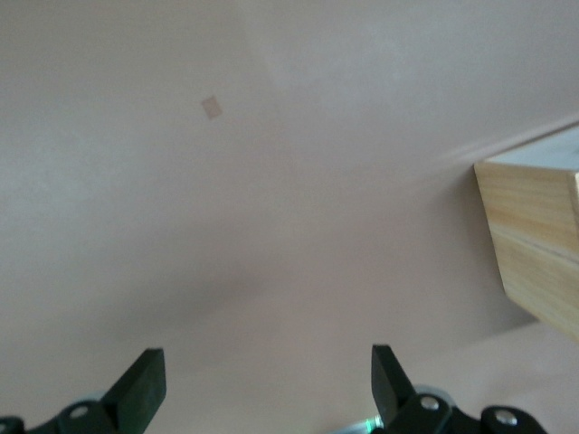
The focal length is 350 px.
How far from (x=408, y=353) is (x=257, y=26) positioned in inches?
24.03

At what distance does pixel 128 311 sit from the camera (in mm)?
606

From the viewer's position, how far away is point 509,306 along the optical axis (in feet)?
2.08

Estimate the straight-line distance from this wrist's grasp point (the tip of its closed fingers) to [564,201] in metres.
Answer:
0.42

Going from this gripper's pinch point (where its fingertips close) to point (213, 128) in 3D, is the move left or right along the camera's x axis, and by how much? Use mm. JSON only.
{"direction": "left", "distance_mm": 112}

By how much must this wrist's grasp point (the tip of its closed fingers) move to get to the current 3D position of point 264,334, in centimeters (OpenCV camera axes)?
(-3.9, 14.2, 46.2)

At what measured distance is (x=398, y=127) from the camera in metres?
0.56

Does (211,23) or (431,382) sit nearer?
(211,23)

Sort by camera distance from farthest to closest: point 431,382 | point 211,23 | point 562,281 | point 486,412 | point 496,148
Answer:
point 431,382 > point 496,148 > point 211,23 > point 562,281 > point 486,412

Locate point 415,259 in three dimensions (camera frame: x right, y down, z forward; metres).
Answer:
(0.214, 0.066, 0.607)

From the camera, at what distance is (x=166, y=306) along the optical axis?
607 millimetres

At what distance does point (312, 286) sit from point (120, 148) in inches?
15.12

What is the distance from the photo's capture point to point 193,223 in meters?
0.58

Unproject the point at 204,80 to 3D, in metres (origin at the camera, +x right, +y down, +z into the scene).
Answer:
(-0.134, -0.212, 0.529)

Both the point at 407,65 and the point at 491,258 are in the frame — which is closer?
the point at 407,65

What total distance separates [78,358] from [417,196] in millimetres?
658

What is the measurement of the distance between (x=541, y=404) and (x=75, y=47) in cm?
103.2

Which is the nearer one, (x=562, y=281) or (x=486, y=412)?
(x=486, y=412)

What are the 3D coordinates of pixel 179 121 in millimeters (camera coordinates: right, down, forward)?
(-174, -154, 541)

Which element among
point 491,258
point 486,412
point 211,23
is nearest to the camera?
point 486,412

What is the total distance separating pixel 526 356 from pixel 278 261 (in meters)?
0.51

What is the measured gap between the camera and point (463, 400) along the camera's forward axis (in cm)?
67.5

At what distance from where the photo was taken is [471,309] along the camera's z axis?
633mm

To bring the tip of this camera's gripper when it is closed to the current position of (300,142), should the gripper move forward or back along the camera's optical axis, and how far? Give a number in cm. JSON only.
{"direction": "forward", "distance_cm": 39.1}

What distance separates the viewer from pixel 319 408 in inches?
26.19

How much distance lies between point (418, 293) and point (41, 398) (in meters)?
0.71

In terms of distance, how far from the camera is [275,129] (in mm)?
550
